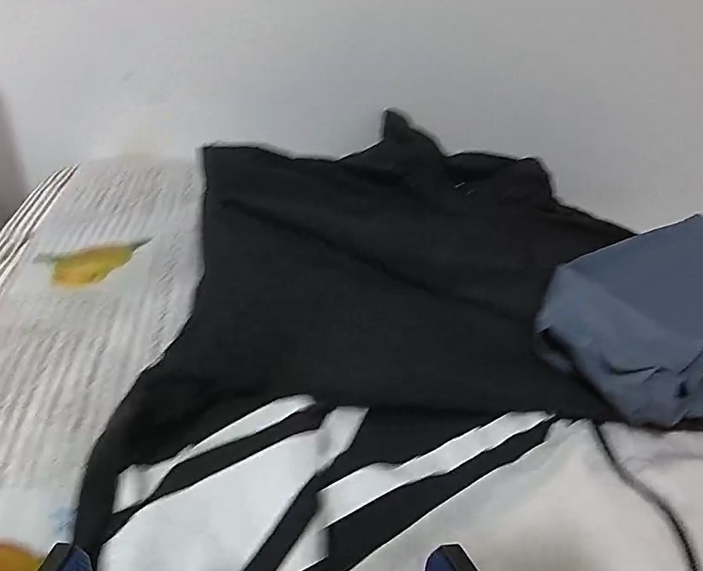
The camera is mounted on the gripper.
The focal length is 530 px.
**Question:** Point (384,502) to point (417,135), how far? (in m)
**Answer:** 0.403

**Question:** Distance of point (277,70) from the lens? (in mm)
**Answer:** 495

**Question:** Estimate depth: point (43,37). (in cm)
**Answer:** 42.4

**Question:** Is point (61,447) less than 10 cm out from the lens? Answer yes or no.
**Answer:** no

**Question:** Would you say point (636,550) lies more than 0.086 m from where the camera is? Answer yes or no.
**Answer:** yes

